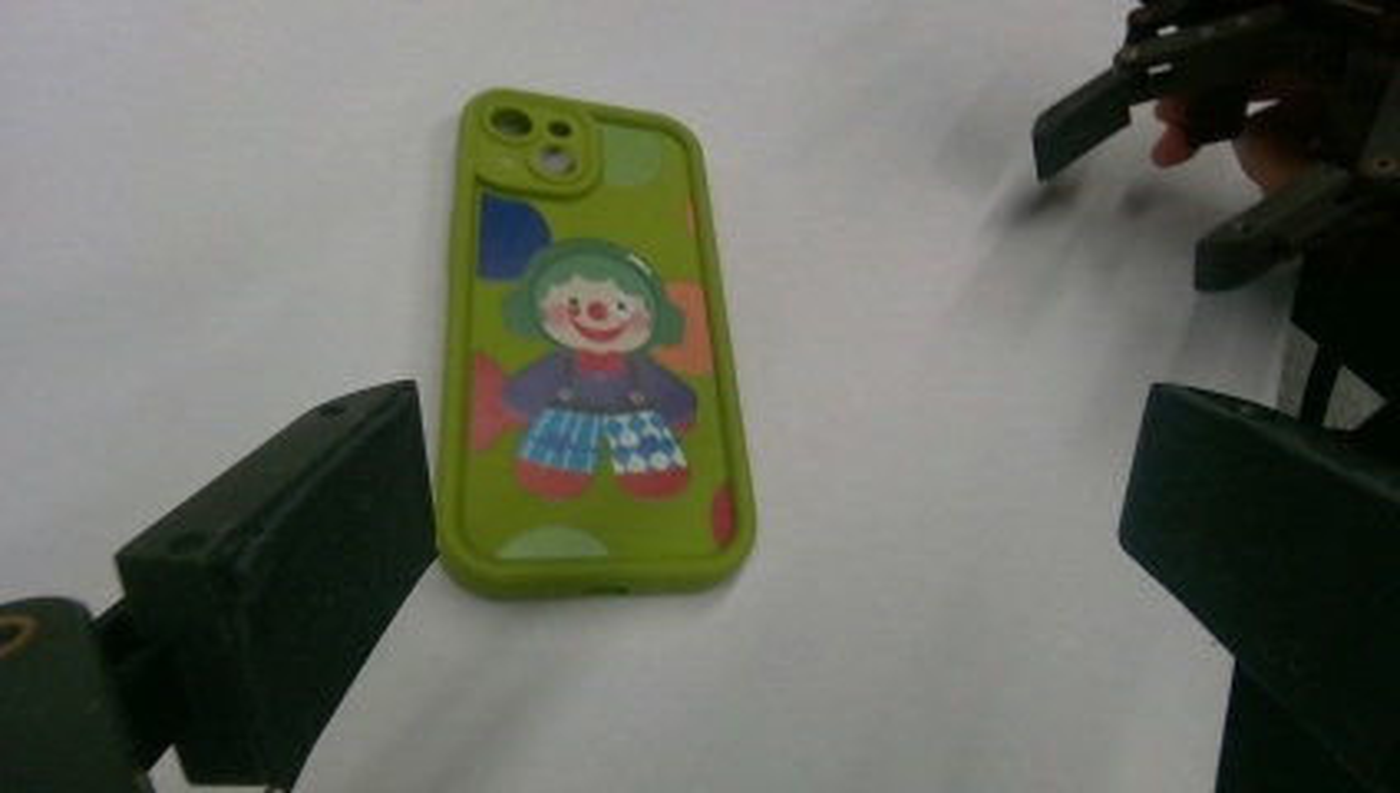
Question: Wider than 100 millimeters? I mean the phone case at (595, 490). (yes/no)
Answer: no

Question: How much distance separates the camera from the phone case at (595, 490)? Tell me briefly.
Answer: Approximately 171 millimeters.

